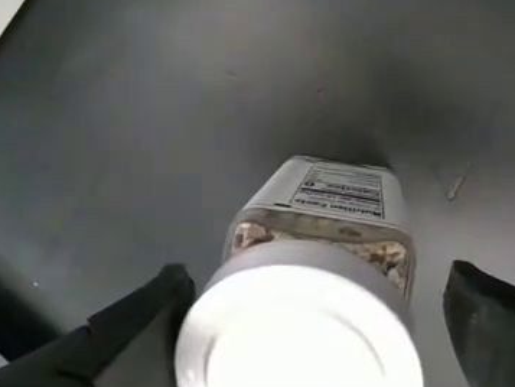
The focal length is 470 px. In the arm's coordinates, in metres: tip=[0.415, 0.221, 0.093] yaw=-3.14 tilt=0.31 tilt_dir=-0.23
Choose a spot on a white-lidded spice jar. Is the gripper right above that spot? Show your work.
White-lidded spice jar: pixel (300, 361)
Spot straight below the gripper: (318, 287)
Gap right in the picture ≈ 0.004 m
Gap up in the picture ≈ 0.003 m
Picture right, in the arm's axes = (cos(yaw), sin(yaw)) = (cos(-3.14), sin(-3.14)) = (-1.000, -0.002)
Picture up, in the arm's axes = (-sin(yaw), cos(yaw)) = (0.002, -1.000)
Move = gap right × picture right + gap up × picture up = 0.004 × (-1.000, -0.002) + 0.003 × (0.002, -1.000) = (-0.004, -0.003) m
Target = tip + move = (0.415, 0.221) + (-0.004, -0.003) = (0.411, 0.218) m
Distance to move = √((-0.004)² + (-0.003)²) = 0.005 m
Lined up (within 0.02 m)? 0.005 < 0.02, so yes
